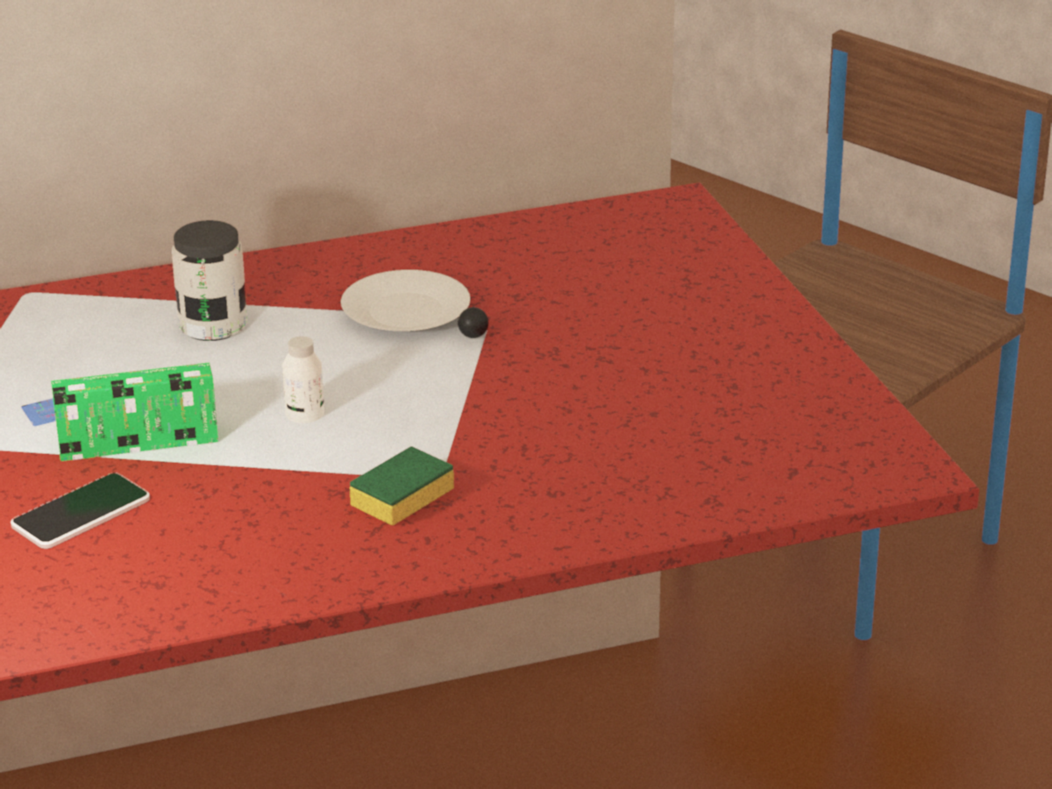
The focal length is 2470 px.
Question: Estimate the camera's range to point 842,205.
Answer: roughly 5.42 meters

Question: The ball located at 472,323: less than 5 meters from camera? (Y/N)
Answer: Y

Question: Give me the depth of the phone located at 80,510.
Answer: roughly 2.78 meters

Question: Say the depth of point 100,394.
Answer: roughly 2.85 meters

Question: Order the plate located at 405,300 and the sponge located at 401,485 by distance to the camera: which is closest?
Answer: the sponge

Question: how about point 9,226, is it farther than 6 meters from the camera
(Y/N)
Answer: N

